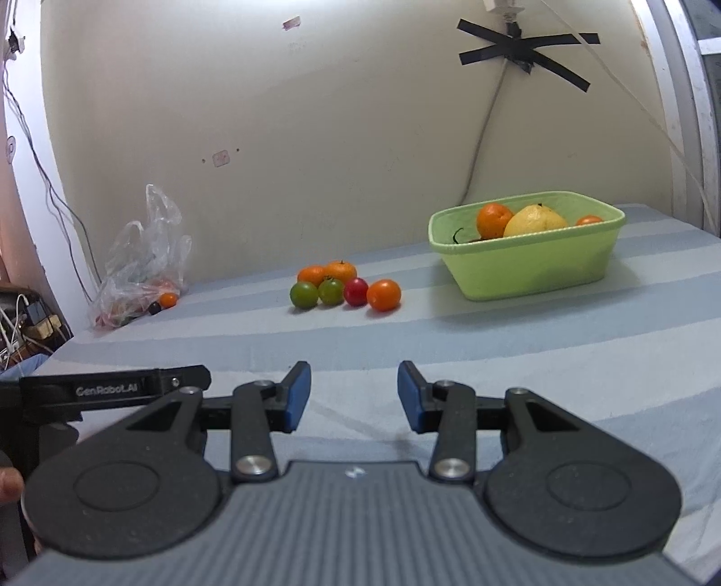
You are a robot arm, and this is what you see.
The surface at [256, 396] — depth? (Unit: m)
Roughly 0.088 m.
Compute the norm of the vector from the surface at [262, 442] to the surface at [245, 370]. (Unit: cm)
It comes to 21.0 cm.
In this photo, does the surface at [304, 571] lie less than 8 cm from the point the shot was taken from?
Yes
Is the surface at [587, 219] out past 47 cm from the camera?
No
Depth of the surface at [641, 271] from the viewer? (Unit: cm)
Somewhere near 20.6 cm.
